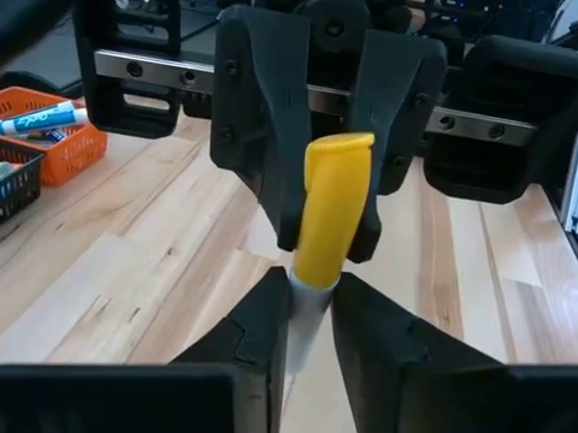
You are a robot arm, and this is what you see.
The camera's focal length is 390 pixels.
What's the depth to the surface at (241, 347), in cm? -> 6.3 cm
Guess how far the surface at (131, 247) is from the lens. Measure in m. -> 0.375 m
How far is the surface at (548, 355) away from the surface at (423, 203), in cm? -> 21.9 cm
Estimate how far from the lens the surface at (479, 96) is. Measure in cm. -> 15.4 cm
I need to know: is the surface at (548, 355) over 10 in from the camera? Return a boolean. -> true
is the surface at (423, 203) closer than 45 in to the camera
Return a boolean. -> true
